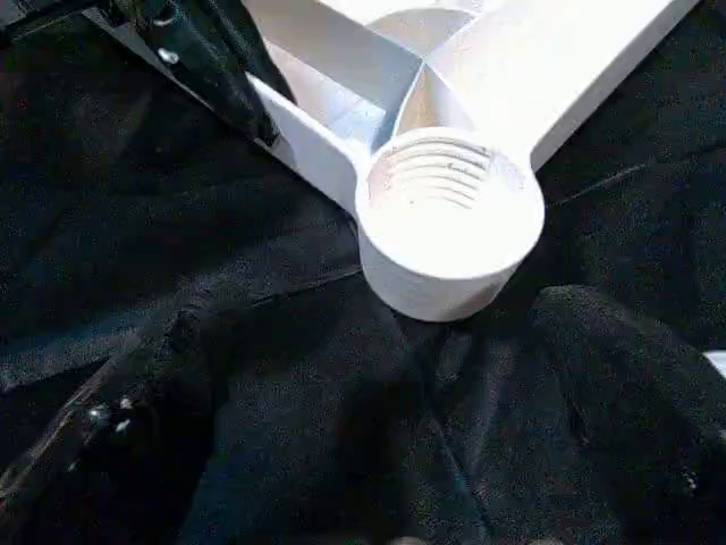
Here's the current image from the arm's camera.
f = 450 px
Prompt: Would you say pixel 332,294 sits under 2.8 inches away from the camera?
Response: no

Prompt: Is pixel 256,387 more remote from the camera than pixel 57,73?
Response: no

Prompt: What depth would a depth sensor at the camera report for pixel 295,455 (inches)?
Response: 5.1 inches

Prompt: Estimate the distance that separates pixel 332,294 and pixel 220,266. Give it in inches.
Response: 1.6 inches

